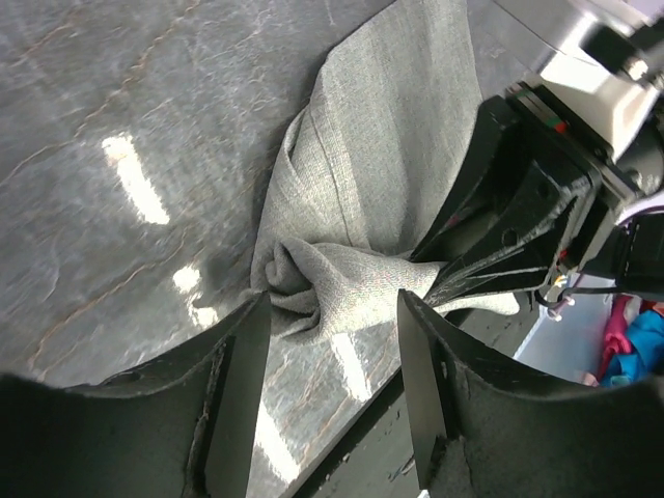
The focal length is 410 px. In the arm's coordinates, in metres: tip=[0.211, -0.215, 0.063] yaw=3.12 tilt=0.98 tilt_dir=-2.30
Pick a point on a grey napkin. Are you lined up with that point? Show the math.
Grey napkin: pixel (369, 160)
Spot straight below the gripper: (250, 274)
Gap right in the picture ≈ 0.082 m
Gap up in the picture ≈ 0.053 m
Picture right, in the arm's axes = (cos(yaw), sin(yaw)) = (cos(3.12), sin(3.12)) = (-1.000, 0.022)
Picture up, in the arm's axes = (-sin(yaw), cos(yaw)) = (-0.022, -1.000)
Move = gap right · picture right + gap up · picture up = 0.082 · (-1.000, 0.022) + 0.053 · (-0.022, -1.000) = (-0.083, -0.051) m
New position = tip + move = (0.211, -0.215) + (-0.083, -0.051) = (0.128, -0.266) m
Distance to move = √((-0.083)² + (-0.051)²) = 0.097 m
Lined up (within 0.02 m)? 0.097 ≥ 0.02, so no
